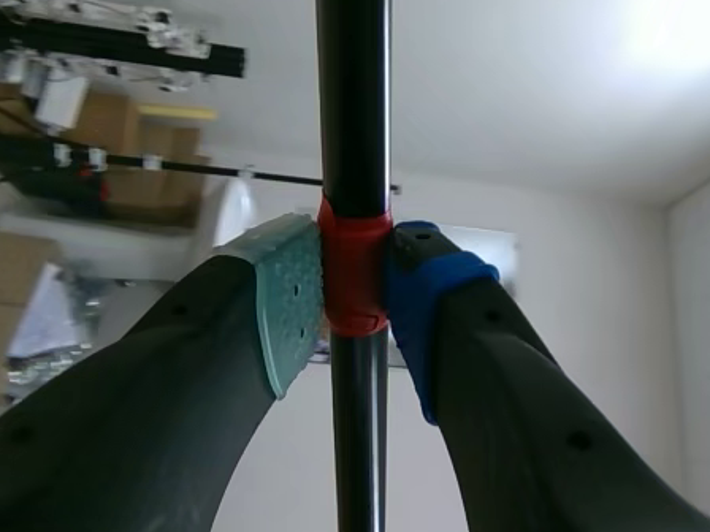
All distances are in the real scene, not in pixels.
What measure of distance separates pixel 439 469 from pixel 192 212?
1.45 meters

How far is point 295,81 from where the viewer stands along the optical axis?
2.08 meters

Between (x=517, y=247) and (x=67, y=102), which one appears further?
(x=517, y=247)

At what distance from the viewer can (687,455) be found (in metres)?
2.47

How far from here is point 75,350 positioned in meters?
2.12

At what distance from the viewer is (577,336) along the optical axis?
104.54 inches

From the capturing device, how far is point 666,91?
1879 mm

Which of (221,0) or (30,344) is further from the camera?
(30,344)

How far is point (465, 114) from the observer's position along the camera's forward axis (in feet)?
7.11

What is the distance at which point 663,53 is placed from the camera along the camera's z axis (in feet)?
5.58

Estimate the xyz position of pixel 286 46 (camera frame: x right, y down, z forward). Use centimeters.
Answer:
(-21.2, -67.8, 189.5)

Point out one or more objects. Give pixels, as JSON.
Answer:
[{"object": "red band", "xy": [352, 276]}]

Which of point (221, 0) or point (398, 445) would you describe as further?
point (398, 445)

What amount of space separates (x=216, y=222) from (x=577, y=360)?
1602mm

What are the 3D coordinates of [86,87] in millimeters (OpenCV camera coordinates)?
(-954, -637, 2250)

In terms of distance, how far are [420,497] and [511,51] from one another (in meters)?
1.78

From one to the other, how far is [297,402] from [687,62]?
185.5 centimetres

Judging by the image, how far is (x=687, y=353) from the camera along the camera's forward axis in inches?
99.64
